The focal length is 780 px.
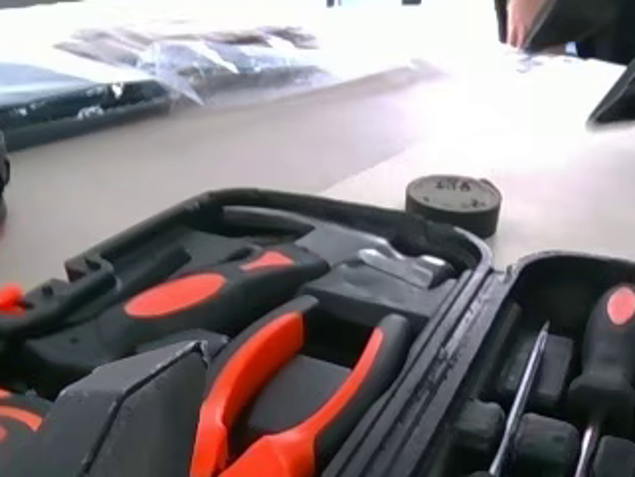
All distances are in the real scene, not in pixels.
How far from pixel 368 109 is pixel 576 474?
0.431m

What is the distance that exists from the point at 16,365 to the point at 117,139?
29.6 centimetres

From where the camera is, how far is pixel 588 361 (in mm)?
256

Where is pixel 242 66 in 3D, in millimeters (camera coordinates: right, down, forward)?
(-57, -133, 643)

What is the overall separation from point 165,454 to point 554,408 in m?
0.185

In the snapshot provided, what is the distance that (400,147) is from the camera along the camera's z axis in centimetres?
52.6

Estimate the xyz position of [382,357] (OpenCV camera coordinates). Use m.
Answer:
(0.021, 0.038, 0.247)

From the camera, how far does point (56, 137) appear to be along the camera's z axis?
52.1 centimetres

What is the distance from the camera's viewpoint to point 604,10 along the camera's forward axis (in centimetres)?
34.6

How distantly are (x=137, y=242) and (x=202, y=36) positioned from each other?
0.370 m

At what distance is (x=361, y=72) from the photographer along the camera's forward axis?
2.327 feet

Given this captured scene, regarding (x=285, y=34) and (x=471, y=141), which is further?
(x=285, y=34)

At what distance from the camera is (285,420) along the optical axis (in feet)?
0.744

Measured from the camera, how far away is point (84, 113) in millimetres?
533

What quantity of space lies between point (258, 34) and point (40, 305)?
18.06 inches

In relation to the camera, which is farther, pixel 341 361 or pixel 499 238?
pixel 499 238

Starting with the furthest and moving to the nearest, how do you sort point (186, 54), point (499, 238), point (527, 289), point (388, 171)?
point (186, 54) > point (388, 171) > point (499, 238) > point (527, 289)

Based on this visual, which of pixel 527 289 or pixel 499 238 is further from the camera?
pixel 499 238

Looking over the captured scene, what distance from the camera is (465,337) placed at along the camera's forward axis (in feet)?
0.857

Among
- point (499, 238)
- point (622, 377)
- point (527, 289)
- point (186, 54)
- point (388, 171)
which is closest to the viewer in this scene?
point (622, 377)

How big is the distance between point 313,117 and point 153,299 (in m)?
0.329

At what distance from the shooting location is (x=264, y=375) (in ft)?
0.824

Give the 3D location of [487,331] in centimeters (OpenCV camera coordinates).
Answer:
(5.9, 3.2, 26.5)
